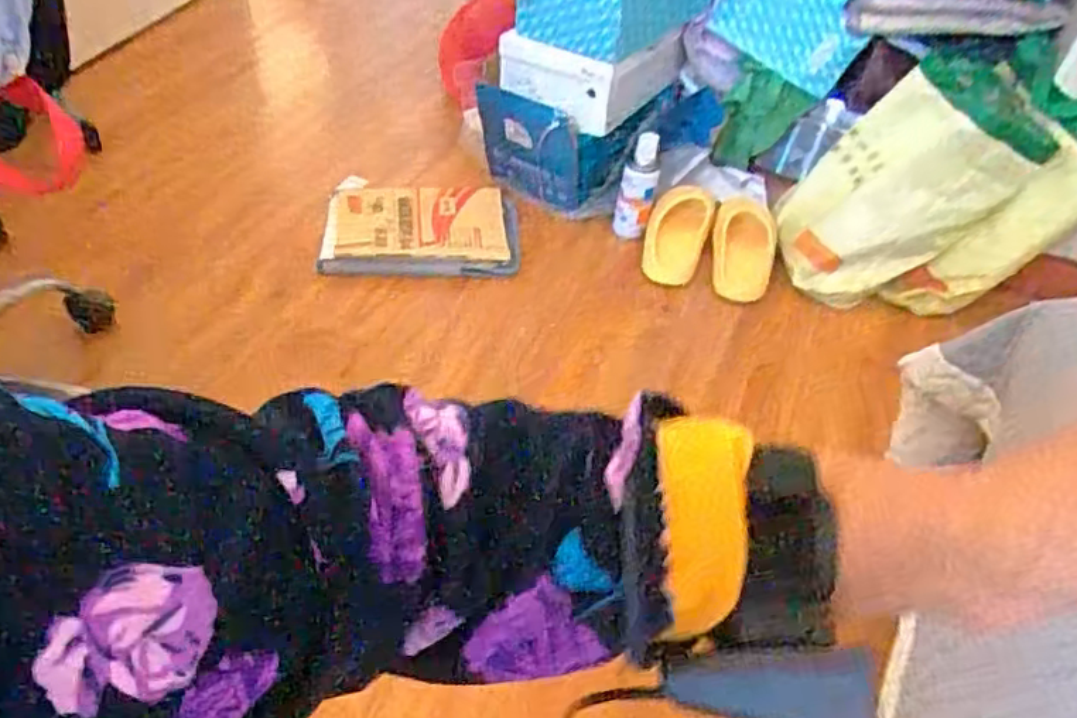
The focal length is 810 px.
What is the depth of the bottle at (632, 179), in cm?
144.0
